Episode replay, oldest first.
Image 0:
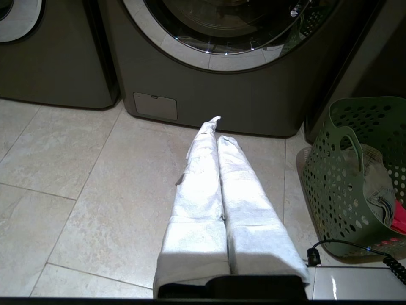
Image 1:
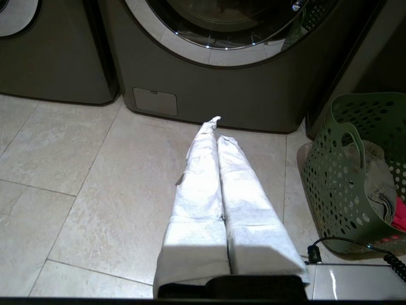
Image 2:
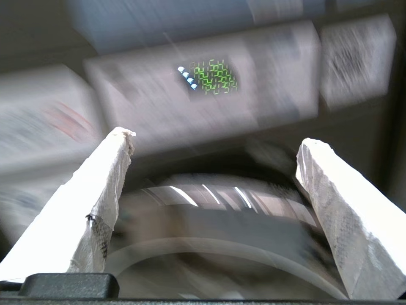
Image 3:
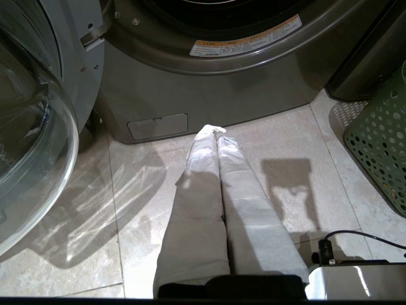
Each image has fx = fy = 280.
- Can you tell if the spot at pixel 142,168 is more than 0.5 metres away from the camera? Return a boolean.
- true
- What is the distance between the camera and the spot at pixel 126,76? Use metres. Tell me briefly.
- Looks like 0.528 metres.
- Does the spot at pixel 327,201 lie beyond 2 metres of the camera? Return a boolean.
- false
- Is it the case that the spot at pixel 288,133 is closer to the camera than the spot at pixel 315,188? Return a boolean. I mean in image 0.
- false
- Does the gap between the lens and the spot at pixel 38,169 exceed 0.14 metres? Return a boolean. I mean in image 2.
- true
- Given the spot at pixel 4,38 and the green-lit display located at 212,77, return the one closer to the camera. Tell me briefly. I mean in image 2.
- The spot at pixel 4,38.
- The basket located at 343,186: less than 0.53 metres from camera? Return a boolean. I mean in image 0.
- false
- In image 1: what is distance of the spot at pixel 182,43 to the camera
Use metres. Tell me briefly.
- It's roughly 0.761 metres from the lens.
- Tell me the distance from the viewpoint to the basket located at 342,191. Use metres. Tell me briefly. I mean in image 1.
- Around 0.678 metres.
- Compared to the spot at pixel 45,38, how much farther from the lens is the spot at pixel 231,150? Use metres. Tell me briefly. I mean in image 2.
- 0.121 metres farther.
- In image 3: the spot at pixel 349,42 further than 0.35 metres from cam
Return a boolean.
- true
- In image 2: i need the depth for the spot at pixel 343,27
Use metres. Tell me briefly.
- About 0.365 metres from the camera.
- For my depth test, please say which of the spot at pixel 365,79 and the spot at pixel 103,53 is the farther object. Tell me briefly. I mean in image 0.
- The spot at pixel 103,53 lies farther out.
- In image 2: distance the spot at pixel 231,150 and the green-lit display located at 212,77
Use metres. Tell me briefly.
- The distance is about 0.109 metres.
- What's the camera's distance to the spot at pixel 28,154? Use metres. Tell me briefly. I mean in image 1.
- 0.935 metres or so.
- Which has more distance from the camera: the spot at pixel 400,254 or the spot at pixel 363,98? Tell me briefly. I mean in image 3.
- My answer is the spot at pixel 363,98.
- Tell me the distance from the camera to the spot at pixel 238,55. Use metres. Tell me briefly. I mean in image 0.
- Estimated at 0.766 metres.
